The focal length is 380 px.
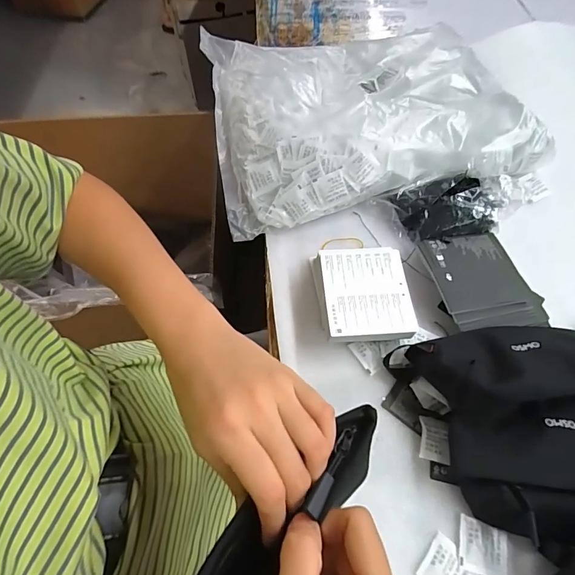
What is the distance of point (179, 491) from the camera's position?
305 millimetres

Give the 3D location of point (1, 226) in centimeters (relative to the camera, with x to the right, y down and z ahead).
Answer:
(-19.6, -4.3, 25.7)

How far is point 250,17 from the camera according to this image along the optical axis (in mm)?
1539

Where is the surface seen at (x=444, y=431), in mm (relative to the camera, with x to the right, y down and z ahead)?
(155, 140, 377)

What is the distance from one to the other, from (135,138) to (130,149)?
43 mm

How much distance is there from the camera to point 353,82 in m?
0.551

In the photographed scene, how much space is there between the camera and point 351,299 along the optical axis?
0.404m

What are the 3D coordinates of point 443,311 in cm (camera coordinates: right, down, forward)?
(18.4, 2.7, 44.8)

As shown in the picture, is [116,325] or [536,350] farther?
[116,325]

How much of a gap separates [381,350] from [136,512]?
26.9 cm

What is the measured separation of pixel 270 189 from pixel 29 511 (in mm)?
389

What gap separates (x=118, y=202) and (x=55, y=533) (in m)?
0.246

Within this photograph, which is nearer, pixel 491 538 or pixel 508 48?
pixel 491 538

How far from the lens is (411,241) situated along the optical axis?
0.495 meters

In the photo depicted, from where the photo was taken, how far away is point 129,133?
3.195 ft

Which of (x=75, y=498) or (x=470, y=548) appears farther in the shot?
(x=470, y=548)

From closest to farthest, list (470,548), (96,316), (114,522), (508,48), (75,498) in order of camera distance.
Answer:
(75,498), (114,522), (470,548), (96,316), (508,48)

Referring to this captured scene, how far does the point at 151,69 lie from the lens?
1994 mm

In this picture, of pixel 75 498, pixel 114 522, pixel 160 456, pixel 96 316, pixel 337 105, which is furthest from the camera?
pixel 96 316

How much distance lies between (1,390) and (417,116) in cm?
52.9

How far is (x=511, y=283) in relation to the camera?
16.78 inches

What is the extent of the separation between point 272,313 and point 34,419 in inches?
10.53

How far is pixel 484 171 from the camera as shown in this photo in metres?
0.507
